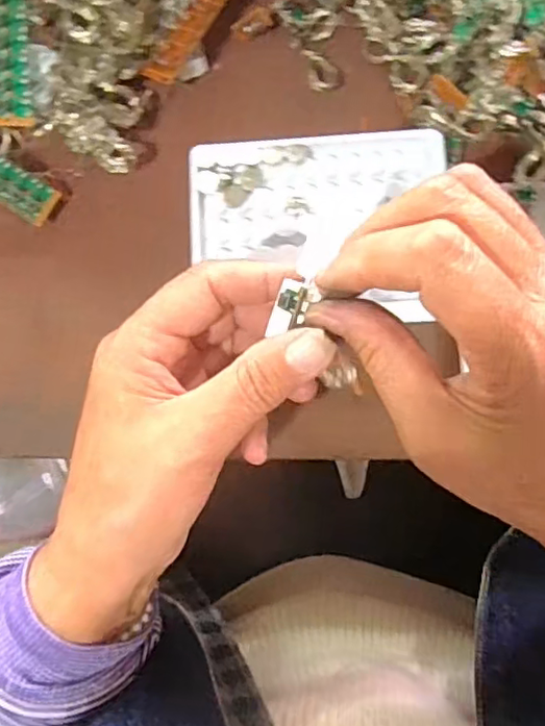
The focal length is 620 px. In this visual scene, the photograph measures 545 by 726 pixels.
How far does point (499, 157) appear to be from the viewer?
13.78 inches

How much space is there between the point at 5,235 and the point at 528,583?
341 millimetres

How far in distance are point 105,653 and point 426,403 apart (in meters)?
0.162

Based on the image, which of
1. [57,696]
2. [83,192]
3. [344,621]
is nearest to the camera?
[57,696]

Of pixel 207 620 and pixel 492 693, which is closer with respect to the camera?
pixel 492 693

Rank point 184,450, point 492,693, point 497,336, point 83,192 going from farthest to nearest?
point 83,192
point 492,693
point 184,450
point 497,336

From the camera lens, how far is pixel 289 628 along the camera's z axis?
37.8cm

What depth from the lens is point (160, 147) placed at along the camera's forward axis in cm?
35.0

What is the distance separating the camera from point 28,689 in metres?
0.239

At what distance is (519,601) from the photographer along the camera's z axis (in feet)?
1.046

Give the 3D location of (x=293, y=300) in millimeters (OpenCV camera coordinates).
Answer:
(8, -24, 233)

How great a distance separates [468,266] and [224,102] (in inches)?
9.41

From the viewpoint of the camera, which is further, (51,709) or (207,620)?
(207,620)

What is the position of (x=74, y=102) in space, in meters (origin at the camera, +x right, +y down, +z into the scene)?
(-0.107, -0.141, 0.328)

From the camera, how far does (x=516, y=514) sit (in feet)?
0.728

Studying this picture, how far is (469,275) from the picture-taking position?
0.559ft

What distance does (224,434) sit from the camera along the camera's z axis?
22.4 cm

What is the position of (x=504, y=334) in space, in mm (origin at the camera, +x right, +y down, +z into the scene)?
(63, -8, 172)

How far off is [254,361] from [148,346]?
4.0 centimetres

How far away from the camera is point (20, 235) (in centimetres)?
35.2

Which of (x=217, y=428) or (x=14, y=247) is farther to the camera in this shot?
(x=14, y=247)

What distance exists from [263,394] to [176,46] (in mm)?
220

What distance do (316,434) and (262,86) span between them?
7.99 inches
